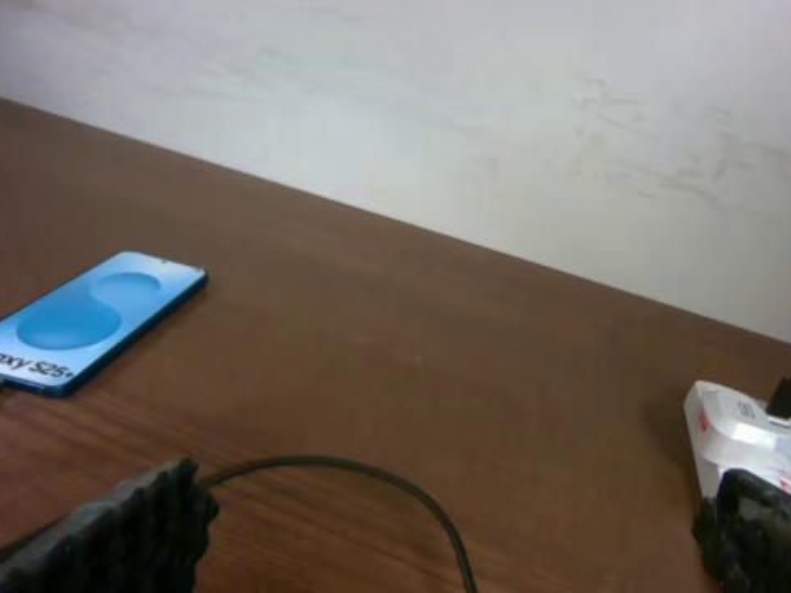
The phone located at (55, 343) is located 340 mm from the end effector's fingertips.
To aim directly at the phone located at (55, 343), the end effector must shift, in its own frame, down.
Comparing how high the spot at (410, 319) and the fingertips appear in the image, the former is higher.
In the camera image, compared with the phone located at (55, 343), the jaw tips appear lower.
